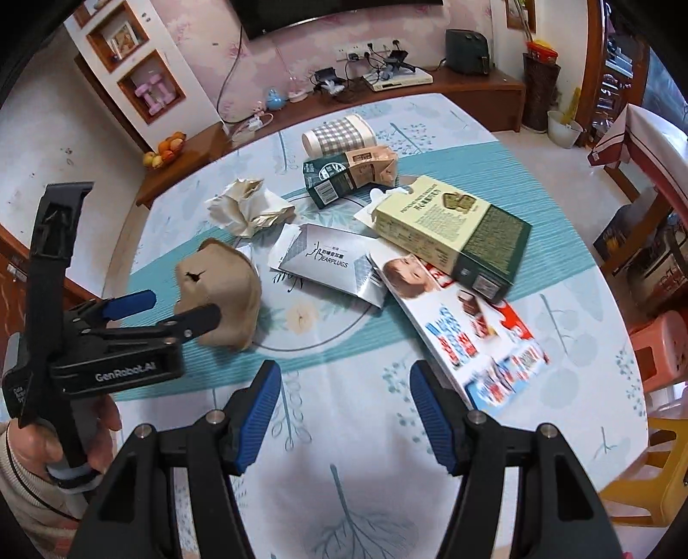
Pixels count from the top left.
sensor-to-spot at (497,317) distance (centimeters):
18
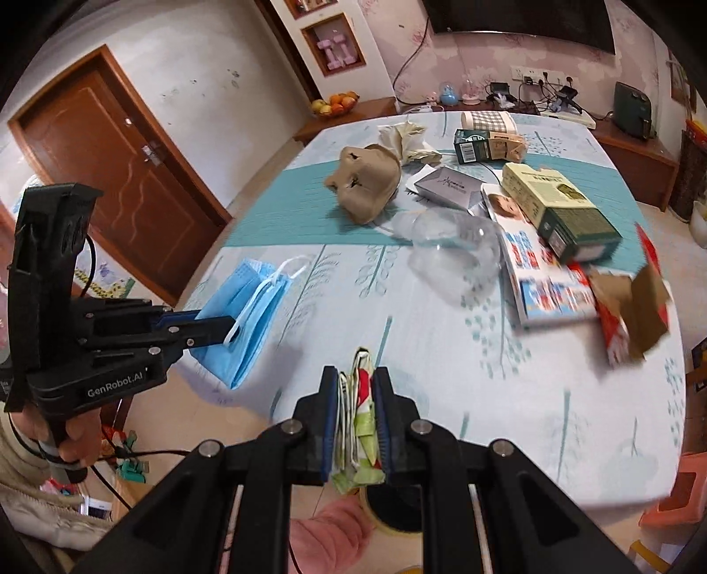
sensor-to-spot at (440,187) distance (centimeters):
29
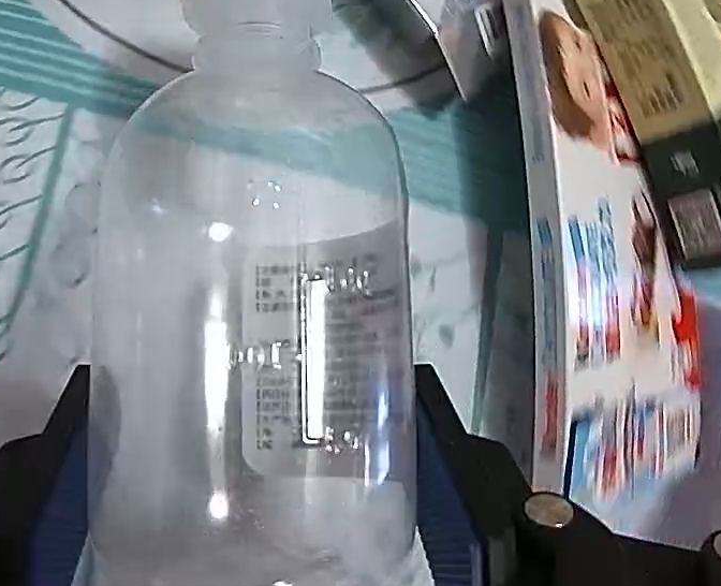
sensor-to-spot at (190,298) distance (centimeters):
8
